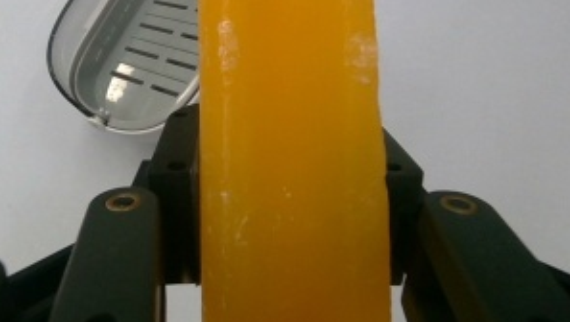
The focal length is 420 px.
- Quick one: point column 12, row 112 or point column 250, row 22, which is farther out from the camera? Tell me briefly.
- point column 12, row 112
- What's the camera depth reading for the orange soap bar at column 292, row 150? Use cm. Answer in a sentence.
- I'd estimate 7.5 centimeters.
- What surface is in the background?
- A plain, pale surface
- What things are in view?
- An orange bar, the dark jaws of a gripper, and an oval slotted dish are in view.
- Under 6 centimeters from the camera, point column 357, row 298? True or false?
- False.
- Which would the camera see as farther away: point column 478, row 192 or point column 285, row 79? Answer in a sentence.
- My answer is point column 478, row 192.
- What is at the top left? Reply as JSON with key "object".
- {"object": "oval dish with a slotted tray"}
